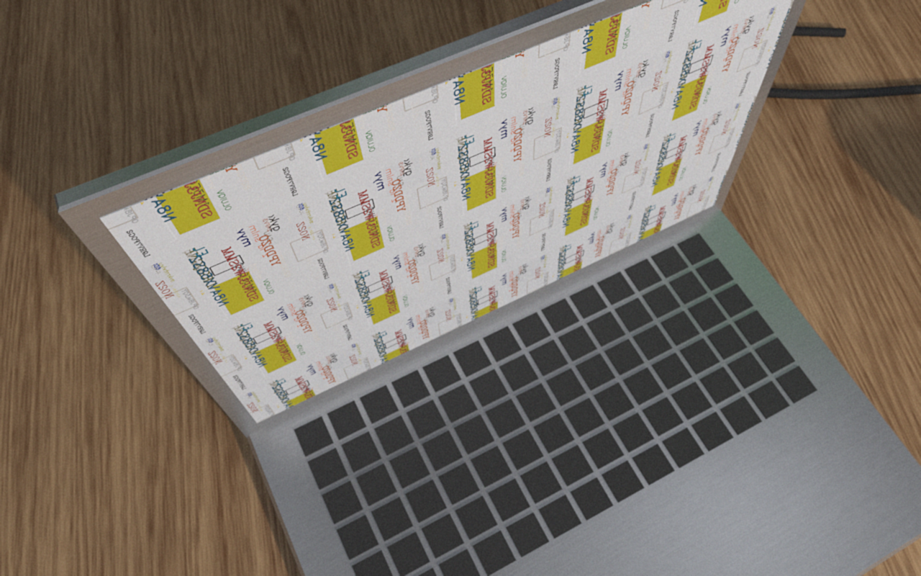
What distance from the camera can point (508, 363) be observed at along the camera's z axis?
1.299ft

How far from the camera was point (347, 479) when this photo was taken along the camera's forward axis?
0.369m

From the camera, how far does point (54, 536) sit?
366 mm

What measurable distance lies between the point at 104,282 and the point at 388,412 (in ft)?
0.634

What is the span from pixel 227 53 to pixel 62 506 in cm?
31.2

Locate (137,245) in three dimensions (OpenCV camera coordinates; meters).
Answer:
(-0.110, -0.015, 0.243)

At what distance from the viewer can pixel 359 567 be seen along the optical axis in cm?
35.0

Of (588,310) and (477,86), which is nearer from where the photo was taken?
(477,86)

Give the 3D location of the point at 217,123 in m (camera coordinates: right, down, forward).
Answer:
(-0.163, -0.110, 0.479)

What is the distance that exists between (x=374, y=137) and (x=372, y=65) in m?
0.267

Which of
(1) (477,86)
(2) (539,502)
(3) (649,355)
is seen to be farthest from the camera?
(3) (649,355)

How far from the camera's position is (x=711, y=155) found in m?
0.384

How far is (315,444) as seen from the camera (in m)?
0.375

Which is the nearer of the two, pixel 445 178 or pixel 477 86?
pixel 477 86

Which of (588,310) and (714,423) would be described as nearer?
(714,423)

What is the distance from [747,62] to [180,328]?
0.279m

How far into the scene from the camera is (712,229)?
436mm

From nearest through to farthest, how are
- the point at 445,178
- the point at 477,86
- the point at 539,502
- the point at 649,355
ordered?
1. the point at 477,86
2. the point at 445,178
3. the point at 539,502
4. the point at 649,355

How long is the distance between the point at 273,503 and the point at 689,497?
213mm

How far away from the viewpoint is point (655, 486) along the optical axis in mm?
370

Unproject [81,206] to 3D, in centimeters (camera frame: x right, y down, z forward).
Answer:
(-11.7, -2.5, 22.1)

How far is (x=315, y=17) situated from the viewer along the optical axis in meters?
0.521

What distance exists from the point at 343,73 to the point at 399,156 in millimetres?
255
